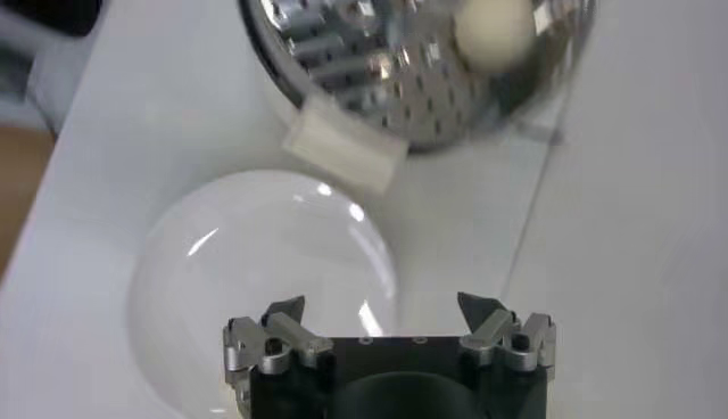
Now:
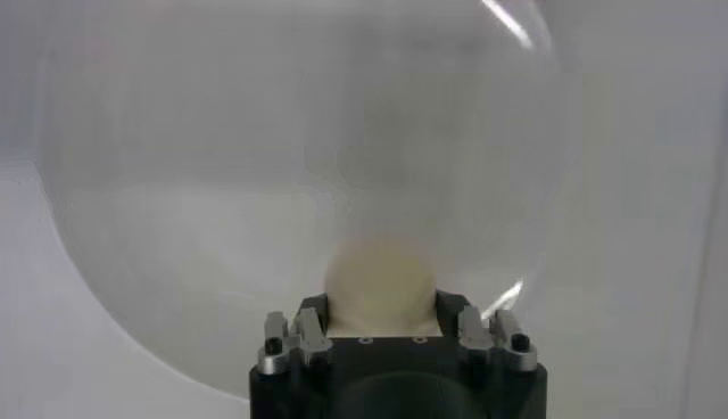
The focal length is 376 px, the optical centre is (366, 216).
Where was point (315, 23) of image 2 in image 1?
[282, 235]
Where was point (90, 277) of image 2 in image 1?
[128, 332]
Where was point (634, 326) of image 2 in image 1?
out of view
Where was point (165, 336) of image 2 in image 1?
[152, 372]
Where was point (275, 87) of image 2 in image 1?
[253, 259]
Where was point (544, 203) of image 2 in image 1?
hidden
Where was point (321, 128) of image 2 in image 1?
[269, 284]
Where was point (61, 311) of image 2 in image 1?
[101, 343]
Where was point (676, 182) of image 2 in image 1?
hidden
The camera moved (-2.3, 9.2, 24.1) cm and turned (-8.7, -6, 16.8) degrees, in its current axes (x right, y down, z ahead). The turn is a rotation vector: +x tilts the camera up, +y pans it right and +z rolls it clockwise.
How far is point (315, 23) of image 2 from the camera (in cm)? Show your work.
Same point in image 1: (282, 235)
Lens distortion: small
Corrected for the turn = (282, 235) rotated by (8.7, 6, -16.8) degrees = (323, 196)
Shift in y = 196 - 23 = 173 px
Pixels from centre = 196 - 216 = -20 px
Depth = (focal length * move down - pixels from centre * move ahead) / shift = (376 * 9.2 - (-20) * 24.1) / 173 = (3459.2 - (-482)) / 173 = 3941.2 / 173 = 22.8 cm
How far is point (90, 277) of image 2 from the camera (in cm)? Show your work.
Same point in image 1: (128, 332)
Lens distortion: small
Corrected for the turn = (128, 332) rotated by (8.7, 6, -16.8) degrees = (219, 320)
Shift in x = 219 - 90 = 129 px
Pixels from centre = 219 - 366 = -147 px
Depth = (focal length * move right - pixels from centre * move ahead) / shift = (376 * (-2.3) - (-147) * 24.1) / 129 = (-864.8 - (-3542.7)) / 129 = 2677.9 / 129 = 20.8 cm
